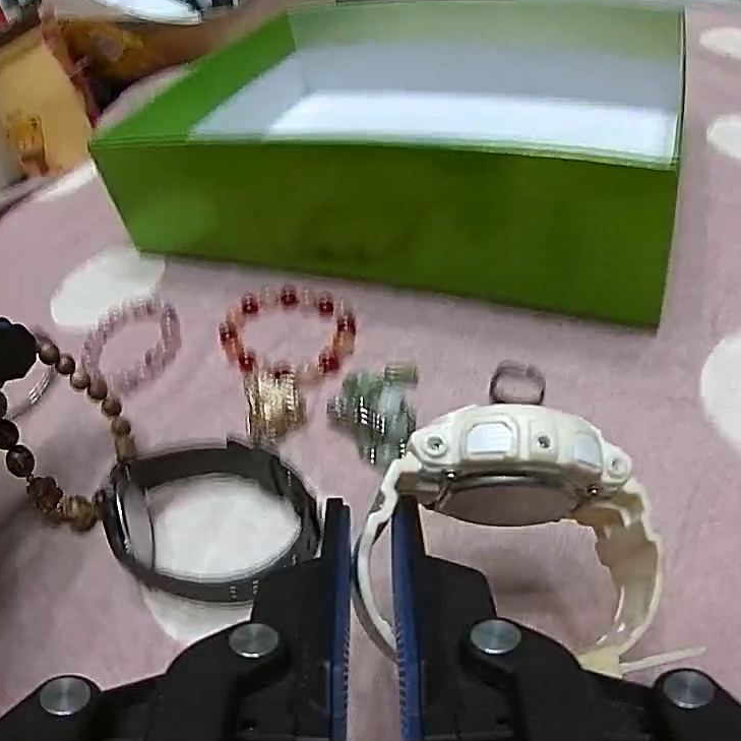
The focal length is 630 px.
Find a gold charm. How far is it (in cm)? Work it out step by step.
Position in the image: (272, 396)
Opposite edges: (273, 374), (278, 441)
Apparent span = √((278 − 273)² + (441 − 374)²) = 67 px
Actual span ≈ 2.5 cm
Depth = focal length × actual span / apparent span = 630 × 2.5 / 67 = 23.5 cm
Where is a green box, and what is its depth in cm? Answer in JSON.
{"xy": [493, 148], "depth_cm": 19.8}
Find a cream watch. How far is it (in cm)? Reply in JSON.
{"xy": [498, 466], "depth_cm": 10.6}
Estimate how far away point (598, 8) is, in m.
0.313
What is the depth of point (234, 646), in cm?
7.1
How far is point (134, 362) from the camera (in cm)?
27.1
